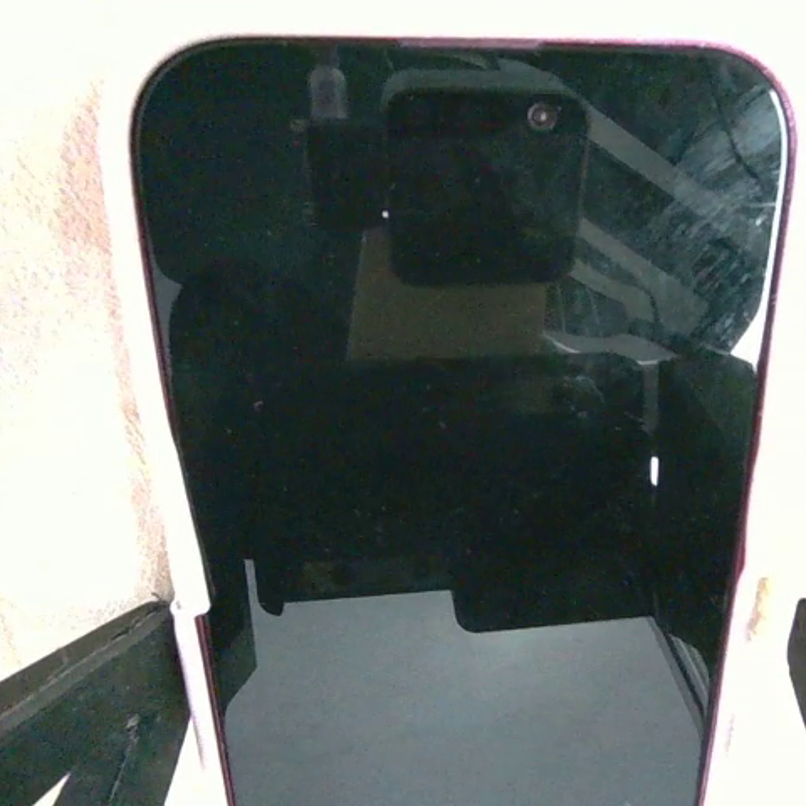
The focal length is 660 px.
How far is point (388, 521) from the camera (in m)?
0.09
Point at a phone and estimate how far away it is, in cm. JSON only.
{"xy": [486, 143], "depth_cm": 7.7}
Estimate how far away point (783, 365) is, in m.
0.09
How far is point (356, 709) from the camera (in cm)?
10.0
